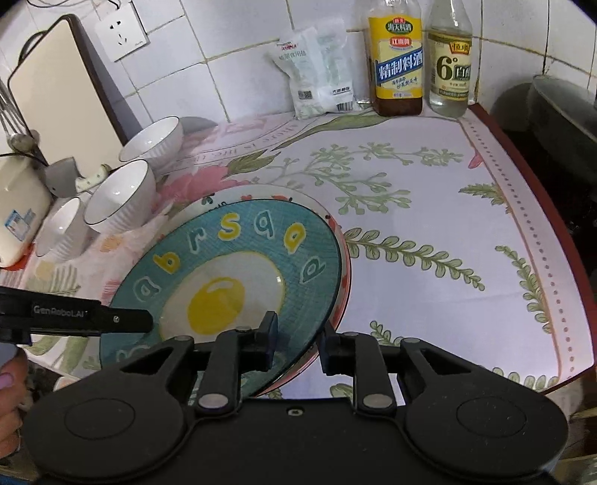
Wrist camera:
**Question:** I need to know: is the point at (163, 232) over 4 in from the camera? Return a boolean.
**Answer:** True

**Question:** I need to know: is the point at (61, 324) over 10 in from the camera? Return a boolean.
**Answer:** False

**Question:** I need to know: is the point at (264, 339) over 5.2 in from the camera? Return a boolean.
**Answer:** False

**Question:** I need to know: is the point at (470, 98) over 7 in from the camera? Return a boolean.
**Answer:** True

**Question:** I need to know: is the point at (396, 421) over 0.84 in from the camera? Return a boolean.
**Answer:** True

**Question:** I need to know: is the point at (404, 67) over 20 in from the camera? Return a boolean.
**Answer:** False

